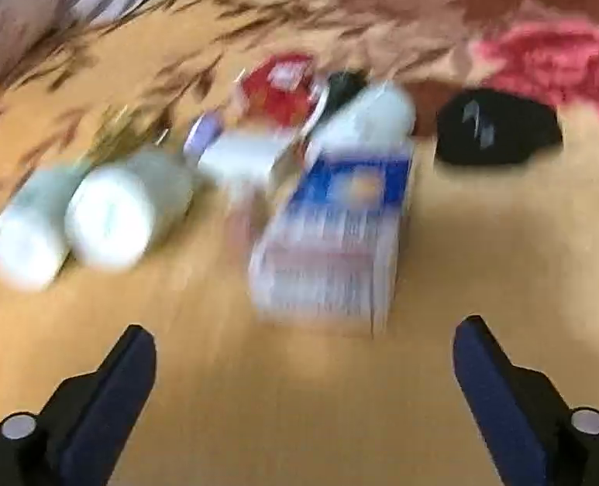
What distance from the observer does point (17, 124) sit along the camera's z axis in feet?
1.392

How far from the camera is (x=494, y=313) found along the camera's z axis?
174 millimetres

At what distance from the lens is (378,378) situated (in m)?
0.163

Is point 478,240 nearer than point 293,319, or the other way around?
point 293,319

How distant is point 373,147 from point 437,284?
0.112 metres

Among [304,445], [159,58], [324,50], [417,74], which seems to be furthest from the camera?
[159,58]

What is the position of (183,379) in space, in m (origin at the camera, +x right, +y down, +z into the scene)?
(-0.045, 0.054, 0.177)

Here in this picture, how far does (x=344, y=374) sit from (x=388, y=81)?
0.262 m

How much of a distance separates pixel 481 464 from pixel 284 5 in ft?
1.705

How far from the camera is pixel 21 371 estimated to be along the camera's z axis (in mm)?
199

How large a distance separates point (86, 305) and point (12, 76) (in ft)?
1.585

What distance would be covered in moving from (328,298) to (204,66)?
334mm

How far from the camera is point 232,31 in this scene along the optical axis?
490mm

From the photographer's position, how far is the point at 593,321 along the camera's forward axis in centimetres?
15.9

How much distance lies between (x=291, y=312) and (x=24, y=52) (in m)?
0.602

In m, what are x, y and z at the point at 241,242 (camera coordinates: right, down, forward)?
(-0.029, 0.000, 0.236)

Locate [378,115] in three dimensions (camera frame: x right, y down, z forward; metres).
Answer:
(0.048, -0.077, 0.280)

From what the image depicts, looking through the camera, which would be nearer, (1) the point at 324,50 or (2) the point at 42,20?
(1) the point at 324,50

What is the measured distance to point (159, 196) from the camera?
0.741 ft

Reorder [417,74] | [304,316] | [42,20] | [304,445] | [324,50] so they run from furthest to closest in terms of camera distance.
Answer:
[42,20] → [324,50] → [417,74] → [304,316] → [304,445]

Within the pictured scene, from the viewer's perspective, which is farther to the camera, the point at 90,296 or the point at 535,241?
the point at 90,296

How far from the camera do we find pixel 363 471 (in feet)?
0.480

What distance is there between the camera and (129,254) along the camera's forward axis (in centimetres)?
22.1
